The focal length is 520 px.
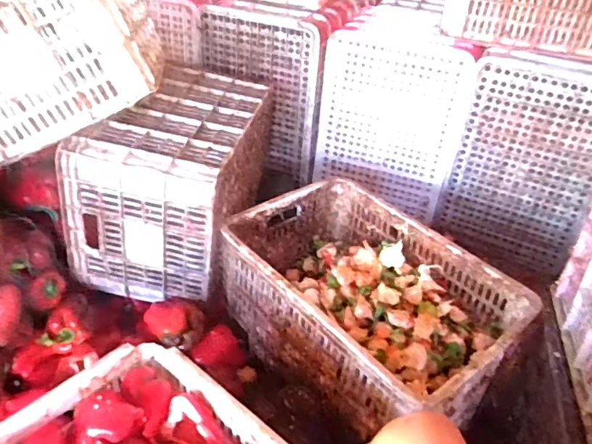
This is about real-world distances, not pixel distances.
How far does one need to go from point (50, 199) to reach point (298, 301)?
0.586 meters

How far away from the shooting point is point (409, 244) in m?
1.101

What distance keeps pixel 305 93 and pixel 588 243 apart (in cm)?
79.5

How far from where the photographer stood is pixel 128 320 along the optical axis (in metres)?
1.112

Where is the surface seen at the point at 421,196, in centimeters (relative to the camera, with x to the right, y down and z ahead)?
(34.3, -6.8, 142.0)

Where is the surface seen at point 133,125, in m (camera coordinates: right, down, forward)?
(-0.318, -0.189, 1.018)

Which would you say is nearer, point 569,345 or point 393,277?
point 569,345

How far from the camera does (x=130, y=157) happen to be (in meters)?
0.923

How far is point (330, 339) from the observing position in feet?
2.749

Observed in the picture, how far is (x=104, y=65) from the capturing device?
874 millimetres

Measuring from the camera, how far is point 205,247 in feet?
3.181

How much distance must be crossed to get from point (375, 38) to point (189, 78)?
0.449m

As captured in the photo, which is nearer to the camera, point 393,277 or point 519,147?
point 393,277

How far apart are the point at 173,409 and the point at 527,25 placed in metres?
1.072

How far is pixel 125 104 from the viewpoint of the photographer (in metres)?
0.896

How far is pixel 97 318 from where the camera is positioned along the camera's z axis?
1060mm

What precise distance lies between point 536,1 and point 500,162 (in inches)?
14.27

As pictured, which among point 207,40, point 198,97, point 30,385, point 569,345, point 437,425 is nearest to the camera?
point 437,425

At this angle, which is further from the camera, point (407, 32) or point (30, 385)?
point (407, 32)

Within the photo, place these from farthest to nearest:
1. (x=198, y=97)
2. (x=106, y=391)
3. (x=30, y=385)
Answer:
(x=198, y=97), (x=30, y=385), (x=106, y=391)

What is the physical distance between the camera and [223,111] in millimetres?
1142

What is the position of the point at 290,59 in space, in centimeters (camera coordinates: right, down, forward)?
(-1.4, -41.7, 134.2)

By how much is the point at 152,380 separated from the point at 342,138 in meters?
0.850
